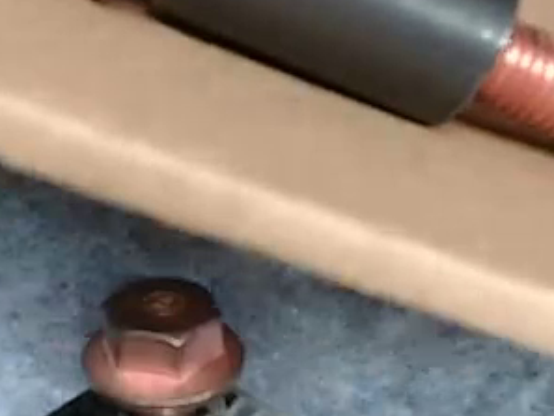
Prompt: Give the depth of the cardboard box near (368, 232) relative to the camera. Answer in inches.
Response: It's 2.3 inches away.

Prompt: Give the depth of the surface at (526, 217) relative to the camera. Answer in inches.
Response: It's 3.0 inches away.

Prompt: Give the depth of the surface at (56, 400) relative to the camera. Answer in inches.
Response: It's 4.8 inches away.

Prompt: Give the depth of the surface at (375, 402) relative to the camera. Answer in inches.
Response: It's 4.9 inches away.

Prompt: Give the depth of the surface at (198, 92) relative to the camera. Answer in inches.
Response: It's 2.8 inches away.

